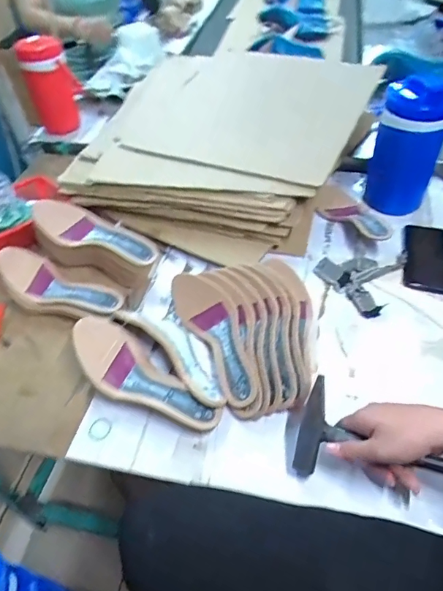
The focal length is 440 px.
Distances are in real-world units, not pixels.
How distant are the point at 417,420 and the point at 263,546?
0.719 ft

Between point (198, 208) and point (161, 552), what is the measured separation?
22.88 inches

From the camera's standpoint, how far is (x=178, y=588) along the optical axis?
47.1 cm

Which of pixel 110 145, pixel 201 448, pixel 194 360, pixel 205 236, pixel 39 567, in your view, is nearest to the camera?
pixel 201 448

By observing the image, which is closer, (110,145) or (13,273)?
(13,273)

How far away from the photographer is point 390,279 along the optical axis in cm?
78.6

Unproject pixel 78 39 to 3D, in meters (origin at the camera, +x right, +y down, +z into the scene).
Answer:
(-0.513, -0.916, 1.584)

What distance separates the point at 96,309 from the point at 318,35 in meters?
1.634

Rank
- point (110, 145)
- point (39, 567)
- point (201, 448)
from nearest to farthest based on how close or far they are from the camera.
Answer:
point (201, 448)
point (110, 145)
point (39, 567)

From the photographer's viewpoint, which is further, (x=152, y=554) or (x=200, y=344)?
(x=200, y=344)

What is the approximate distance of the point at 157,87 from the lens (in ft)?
4.548

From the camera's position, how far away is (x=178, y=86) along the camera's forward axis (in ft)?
4.458

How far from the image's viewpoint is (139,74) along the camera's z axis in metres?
1.495

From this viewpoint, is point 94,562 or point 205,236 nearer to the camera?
point 205,236

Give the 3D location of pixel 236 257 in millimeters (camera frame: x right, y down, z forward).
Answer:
(30, -76, 894)

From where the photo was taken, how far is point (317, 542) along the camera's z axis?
48.1 centimetres

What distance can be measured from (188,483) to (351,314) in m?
0.379

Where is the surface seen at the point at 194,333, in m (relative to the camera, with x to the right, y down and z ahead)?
(-0.044, 0.063, 0.721)

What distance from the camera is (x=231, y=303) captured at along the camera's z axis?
27.75 inches

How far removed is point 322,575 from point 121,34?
1639 mm

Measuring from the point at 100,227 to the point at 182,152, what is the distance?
0.905m

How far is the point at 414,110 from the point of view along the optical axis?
768 mm

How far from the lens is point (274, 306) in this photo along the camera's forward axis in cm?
68.3
